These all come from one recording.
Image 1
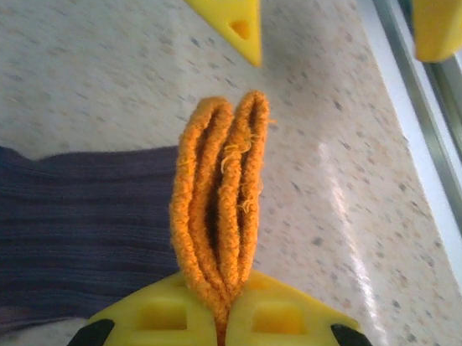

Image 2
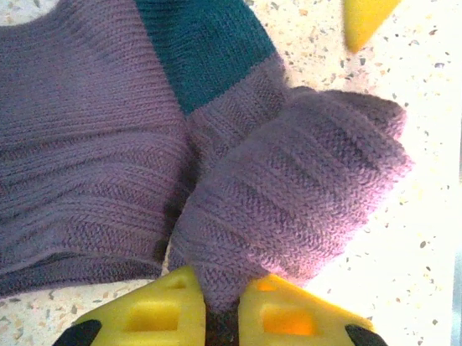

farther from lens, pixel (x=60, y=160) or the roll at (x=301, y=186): Pixel (x=60, y=160)
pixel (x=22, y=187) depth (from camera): 94 millimeters
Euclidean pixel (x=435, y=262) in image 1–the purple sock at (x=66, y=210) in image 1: 186 millimeters
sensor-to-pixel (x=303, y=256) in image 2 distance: 75 millimeters
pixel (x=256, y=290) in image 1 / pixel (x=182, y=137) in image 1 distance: 39 millimeters
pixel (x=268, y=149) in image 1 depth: 171 millimeters
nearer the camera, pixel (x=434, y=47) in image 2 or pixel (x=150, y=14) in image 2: Pixel (x=150, y=14) in image 2
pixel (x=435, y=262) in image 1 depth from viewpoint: 168 millimeters
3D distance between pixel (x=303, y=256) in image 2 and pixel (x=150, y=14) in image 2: 81 millimeters
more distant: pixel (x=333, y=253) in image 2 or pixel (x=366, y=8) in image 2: Pixel (x=333, y=253) in image 2
